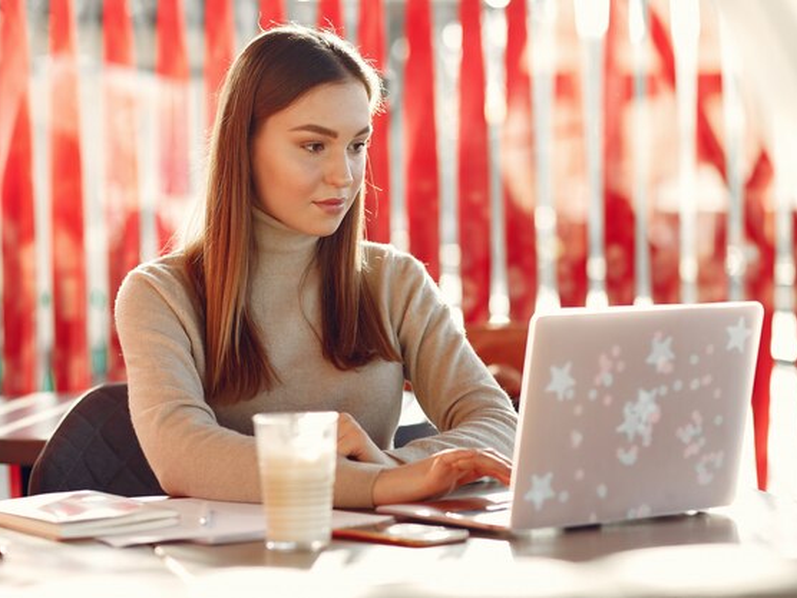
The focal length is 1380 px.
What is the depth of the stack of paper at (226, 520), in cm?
133.0
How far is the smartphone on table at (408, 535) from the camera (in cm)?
127.3
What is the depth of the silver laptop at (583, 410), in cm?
130.8
